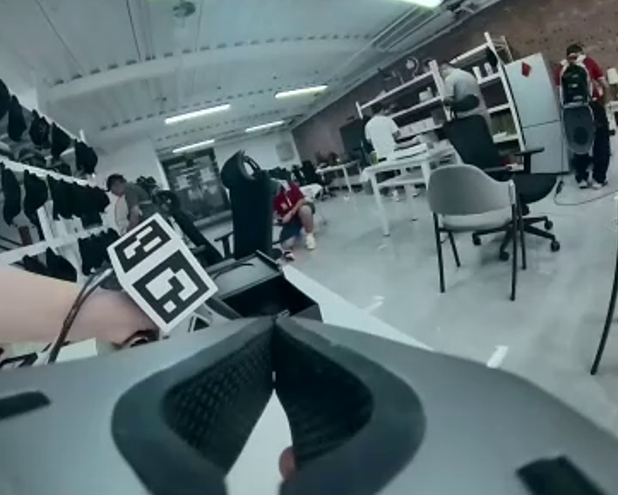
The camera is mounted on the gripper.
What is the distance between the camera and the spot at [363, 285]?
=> 2.00 meters.
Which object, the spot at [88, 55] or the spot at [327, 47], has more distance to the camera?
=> The spot at [327, 47].
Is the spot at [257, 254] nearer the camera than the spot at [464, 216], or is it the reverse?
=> The spot at [257, 254].
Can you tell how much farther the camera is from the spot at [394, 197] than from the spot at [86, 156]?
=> 2.42 meters.
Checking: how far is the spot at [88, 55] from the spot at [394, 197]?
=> 4.53 meters.
